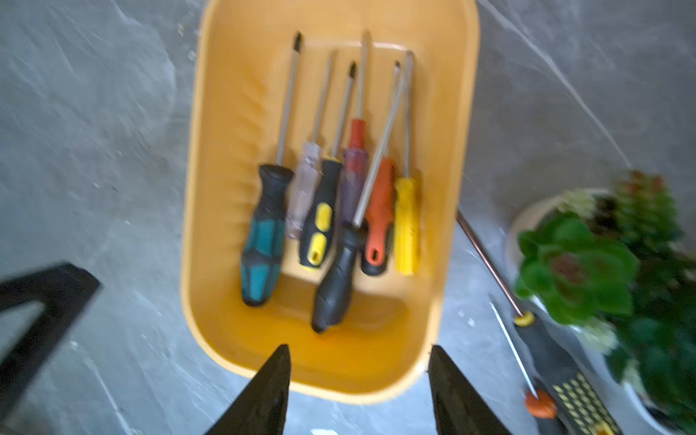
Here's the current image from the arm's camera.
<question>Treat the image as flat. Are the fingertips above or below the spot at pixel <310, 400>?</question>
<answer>Above</answer>
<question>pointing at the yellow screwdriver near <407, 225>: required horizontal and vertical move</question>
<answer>Right 4.0 cm, up 0.4 cm</answer>
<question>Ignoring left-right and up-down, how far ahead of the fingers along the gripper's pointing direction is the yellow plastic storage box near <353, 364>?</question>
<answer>5.1 cm</answer>
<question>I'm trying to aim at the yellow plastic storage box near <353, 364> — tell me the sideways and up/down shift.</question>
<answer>Right 0.2 cm, down 8.0 cm</answer>
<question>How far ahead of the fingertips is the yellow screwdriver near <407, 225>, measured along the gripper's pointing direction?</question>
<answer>9.4 cm</answer>
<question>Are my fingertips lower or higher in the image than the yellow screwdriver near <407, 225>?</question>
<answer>Lower</answer>
